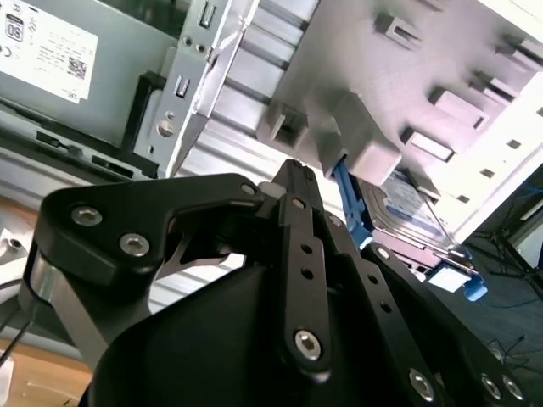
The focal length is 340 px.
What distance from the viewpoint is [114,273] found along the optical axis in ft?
0.223

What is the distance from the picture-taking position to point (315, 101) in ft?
1.134

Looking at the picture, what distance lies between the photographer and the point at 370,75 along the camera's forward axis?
0.330 m

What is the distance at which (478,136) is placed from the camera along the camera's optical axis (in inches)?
14.02

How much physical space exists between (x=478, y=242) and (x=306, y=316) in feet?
5.206

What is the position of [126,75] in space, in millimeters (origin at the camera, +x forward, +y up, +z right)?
(189, 72, -82)

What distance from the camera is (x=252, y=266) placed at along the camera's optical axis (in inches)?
3.55

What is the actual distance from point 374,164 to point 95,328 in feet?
0.653

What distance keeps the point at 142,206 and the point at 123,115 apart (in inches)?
5.48

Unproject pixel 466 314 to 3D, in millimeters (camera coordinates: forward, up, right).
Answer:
(1686, -571, 992)

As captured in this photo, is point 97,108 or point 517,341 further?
point 517,341

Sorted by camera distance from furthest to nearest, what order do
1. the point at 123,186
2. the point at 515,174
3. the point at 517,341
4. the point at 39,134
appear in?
the point at 517,341 > the point at 515,174 > the point at 39,134 > the point at 123,186

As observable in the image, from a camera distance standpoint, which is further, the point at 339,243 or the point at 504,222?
the point at 504,222

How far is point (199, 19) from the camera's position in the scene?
0.160 meters

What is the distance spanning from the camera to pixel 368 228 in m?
0.246

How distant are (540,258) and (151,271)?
1402 mm

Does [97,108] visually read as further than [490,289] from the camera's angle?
No

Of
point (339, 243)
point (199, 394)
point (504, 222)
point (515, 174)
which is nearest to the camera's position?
point (199, 394)

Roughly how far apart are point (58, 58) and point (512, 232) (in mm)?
1592

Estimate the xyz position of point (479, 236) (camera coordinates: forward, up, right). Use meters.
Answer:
(1.378, -0.147, 0.866)

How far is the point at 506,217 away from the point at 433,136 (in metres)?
1.275

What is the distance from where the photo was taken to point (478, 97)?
334 mm

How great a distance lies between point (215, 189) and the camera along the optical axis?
107 millimetres
